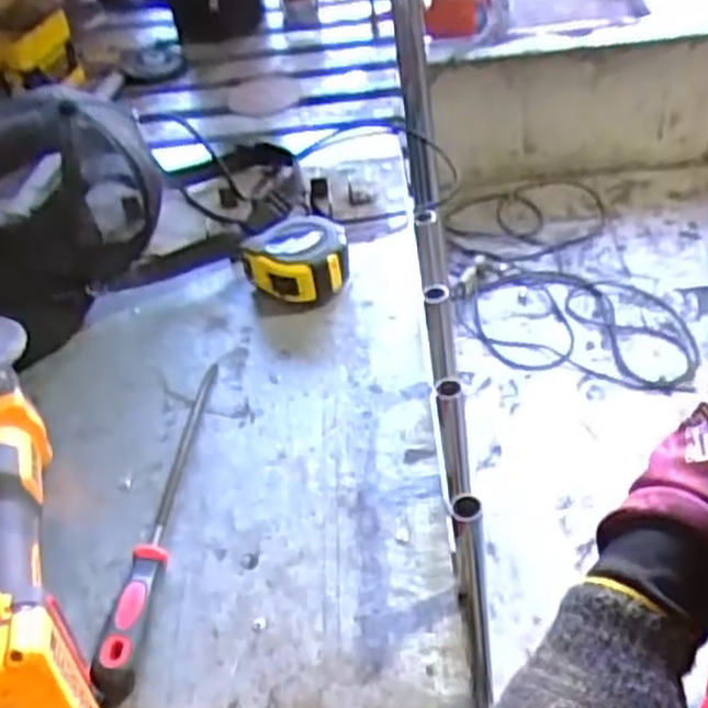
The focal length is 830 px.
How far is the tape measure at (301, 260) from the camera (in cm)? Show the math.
Endpoints: (241, 260), (348, 260)
Real span ≈ 9.7 cm
Span in the image = 348 - 241 = 107 px
Distance = focal length · real span / span in the image = 830 · 9.7 / 107 = 75.2 cm
